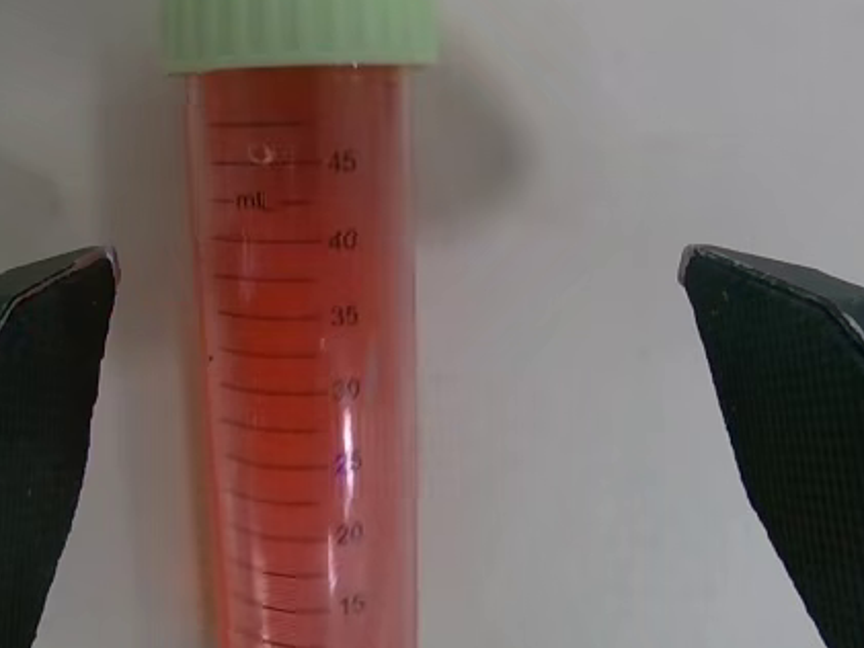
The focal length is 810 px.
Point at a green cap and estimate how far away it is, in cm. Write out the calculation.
Location: (280, 9)
Endpoints: (165, 15), (436, 7)
Apparent span = sqrt((436 - 165)^2 + (15 - 7)^2) = 271 px
Real span: about 3.3 cm
Depth = focal length * real span / apparent span = 810 * 3.3 / 271 = 9.9 cm
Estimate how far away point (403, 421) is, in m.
0.11
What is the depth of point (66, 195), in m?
0.11
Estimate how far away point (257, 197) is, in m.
0.10
